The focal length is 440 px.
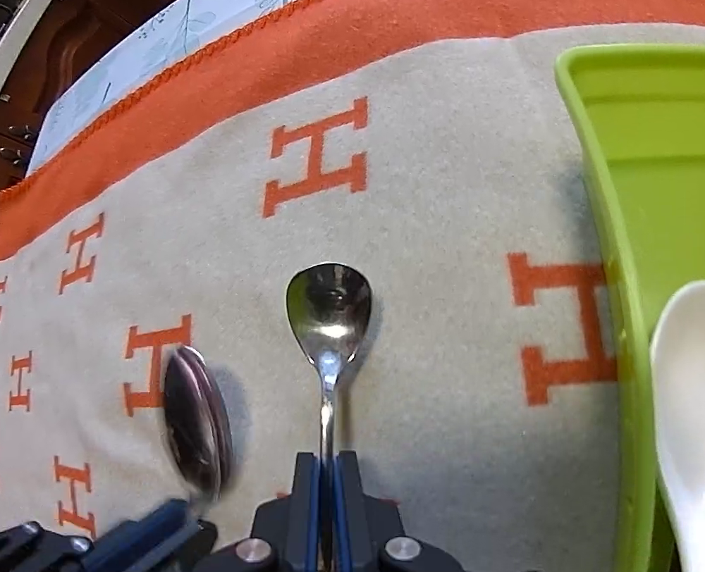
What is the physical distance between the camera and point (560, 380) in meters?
0.10

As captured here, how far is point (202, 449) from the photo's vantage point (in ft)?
0.45

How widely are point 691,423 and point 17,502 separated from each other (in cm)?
36.9

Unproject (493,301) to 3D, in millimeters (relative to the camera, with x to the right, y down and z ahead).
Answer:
(40, 4, 119)

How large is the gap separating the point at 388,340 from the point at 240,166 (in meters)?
0.10

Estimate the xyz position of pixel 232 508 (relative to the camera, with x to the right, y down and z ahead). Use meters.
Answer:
(-0.043, 0.079, 0.135)

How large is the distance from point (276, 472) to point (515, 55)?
0.17 metres

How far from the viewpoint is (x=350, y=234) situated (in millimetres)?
145

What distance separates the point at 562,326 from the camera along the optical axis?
4.29 inches

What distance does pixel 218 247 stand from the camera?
0.559 ft

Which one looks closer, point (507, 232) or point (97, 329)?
point (507, 232)

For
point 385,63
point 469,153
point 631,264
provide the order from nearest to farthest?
point 631,264
point 469,153
point 385,63

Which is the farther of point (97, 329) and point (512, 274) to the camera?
point (97, 329)

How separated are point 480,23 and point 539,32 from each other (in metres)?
0.03

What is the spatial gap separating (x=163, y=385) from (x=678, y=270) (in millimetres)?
178

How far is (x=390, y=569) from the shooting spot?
67 millimetres

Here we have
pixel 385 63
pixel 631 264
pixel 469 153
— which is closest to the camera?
pixel 631 264

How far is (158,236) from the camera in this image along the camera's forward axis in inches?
7.54

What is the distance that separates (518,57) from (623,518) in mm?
153

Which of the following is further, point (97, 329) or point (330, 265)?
point (97, 329)

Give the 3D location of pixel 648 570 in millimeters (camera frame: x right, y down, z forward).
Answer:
(81, 69, 75)

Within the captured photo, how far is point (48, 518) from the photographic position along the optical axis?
0.616ft

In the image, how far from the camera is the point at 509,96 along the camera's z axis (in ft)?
0.44
